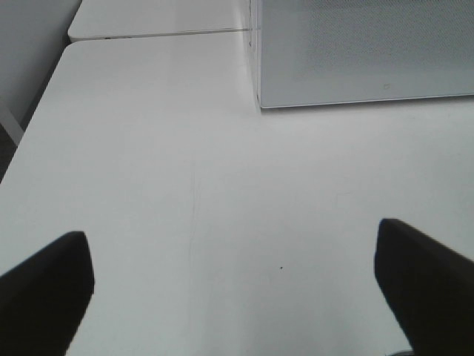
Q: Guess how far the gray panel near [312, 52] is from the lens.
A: About 0.463 m.
